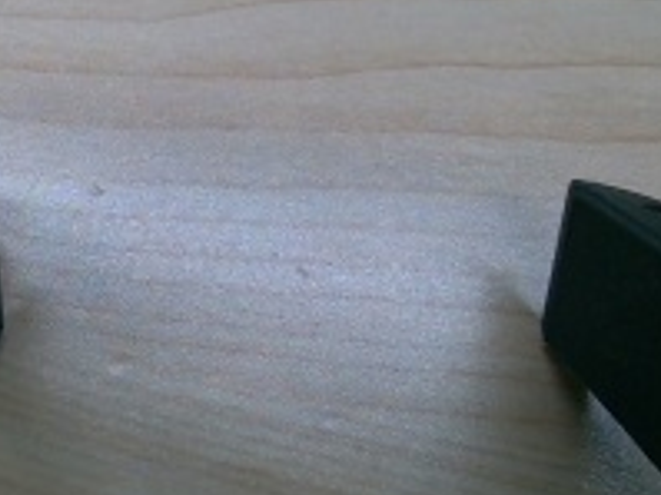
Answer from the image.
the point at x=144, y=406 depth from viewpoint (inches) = 3.7
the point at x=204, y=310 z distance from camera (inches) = 3.9
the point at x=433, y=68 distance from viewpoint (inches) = 4.8
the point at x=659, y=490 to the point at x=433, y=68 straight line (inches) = 2.7
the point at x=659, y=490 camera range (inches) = 3.9
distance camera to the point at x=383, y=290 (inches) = 4.1
